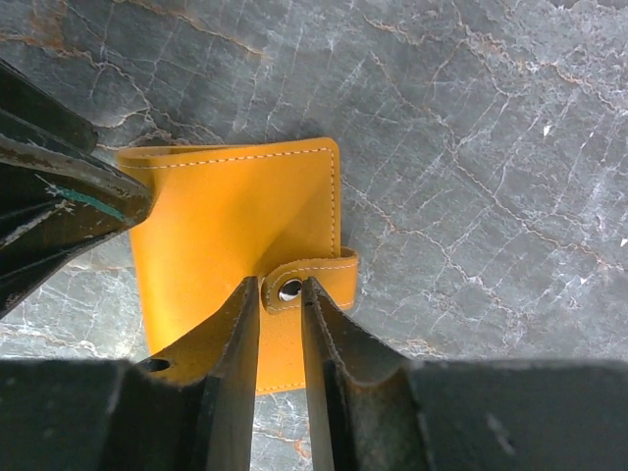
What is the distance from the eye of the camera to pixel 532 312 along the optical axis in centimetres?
20.8

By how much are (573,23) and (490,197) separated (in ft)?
0.22

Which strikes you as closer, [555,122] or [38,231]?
[38,231]

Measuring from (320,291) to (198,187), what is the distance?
5.1cm

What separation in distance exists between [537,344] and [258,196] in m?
0.16

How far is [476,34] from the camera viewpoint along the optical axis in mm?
153

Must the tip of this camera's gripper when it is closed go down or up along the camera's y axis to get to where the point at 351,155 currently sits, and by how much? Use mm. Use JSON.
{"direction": "up", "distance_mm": 47}

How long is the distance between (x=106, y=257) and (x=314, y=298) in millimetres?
89

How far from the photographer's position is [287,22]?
13.9 cm

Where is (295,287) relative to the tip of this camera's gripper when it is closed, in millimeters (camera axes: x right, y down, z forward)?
(5, 1, 4)

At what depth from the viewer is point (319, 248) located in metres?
0.15

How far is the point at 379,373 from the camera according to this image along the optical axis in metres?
0.07

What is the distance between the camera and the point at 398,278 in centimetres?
18.6

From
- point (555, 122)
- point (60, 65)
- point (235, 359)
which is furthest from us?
point (555, 122)

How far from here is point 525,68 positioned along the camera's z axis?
0.529 feet

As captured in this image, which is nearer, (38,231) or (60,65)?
(38,231)

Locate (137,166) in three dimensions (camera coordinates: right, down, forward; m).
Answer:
(-0.055, -0.022, 0.129)

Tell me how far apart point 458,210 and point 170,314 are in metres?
0.12

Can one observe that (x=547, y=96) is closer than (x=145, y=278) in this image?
No

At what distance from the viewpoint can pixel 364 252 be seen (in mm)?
178

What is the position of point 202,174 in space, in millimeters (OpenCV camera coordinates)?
(-36, -20, 134)

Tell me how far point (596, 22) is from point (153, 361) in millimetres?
185

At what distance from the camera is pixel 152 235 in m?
0.14

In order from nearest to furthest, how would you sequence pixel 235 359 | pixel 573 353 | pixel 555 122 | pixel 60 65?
pixel 235 359, pixel 60 65, pixel 555 122, pixel 573 353

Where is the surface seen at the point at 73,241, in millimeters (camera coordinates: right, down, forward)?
(-66, 2, 111)

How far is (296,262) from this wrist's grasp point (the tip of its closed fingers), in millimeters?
10

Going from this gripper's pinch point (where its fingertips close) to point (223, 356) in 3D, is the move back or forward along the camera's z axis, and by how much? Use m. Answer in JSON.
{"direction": "back", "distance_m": 0.070}
